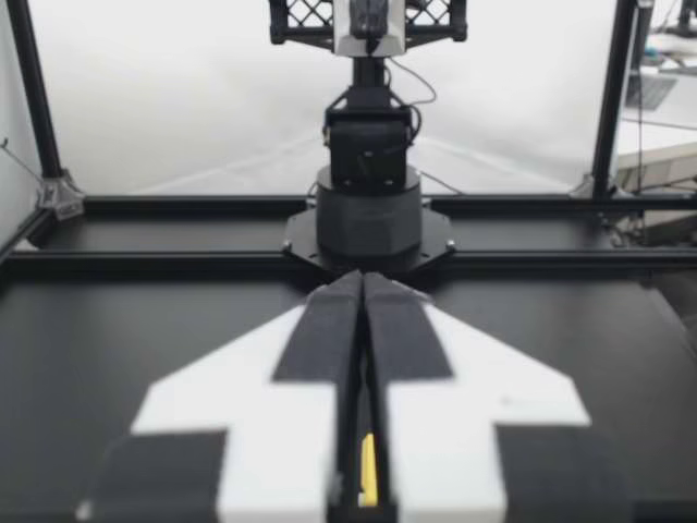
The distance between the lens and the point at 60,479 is 50.4 centimetres.
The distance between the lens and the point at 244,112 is 96.3 centimetres.
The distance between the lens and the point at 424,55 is 92.4 centimetres.
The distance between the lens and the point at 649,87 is 143.4 centimetres.
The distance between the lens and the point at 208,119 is 95.8 centimetres.
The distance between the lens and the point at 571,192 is 94.2 centimetres.
